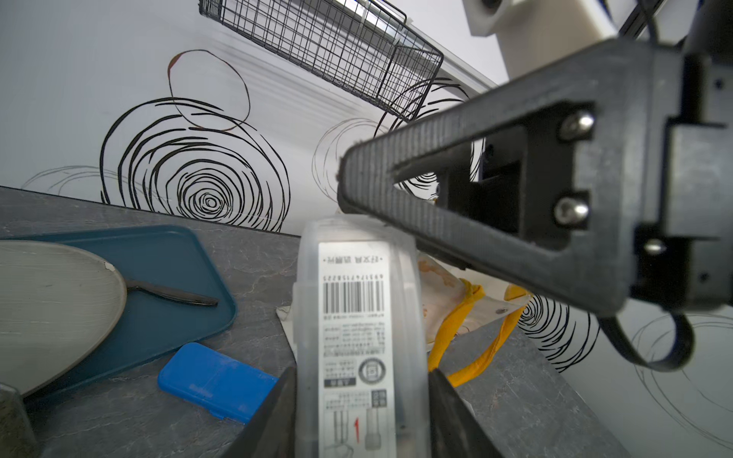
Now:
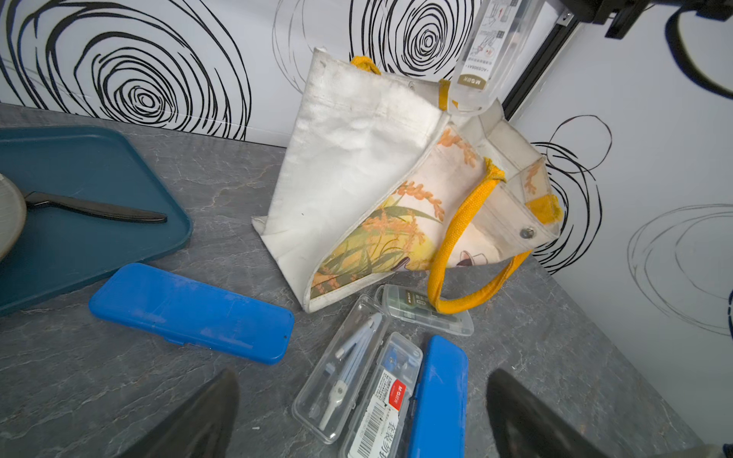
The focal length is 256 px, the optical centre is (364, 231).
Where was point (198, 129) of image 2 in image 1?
[245, 223]
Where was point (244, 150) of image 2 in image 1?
[279, 242]
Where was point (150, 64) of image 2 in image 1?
[220, 178]
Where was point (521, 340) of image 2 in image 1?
[528, 443]
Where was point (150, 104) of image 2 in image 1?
[213, 205]
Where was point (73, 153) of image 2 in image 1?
[157, 246]
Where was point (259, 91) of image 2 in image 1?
[296, 197]
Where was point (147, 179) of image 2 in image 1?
[206, 268]
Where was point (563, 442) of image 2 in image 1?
on the gripper
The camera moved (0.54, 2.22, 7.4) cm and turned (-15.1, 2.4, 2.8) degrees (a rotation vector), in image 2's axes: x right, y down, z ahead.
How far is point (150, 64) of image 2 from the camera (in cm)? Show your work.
In image 1: (220, 178)
Lens distortion: small, but non-square pixels can throw off triangulation
Estimated depth ≈ 37.8 cm
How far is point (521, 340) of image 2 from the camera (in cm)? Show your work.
In image 1: (528, 443)
Lens distortion: small, but non-square pixels can throw off triangulation
Estimated depth ≈ 38.9 cm
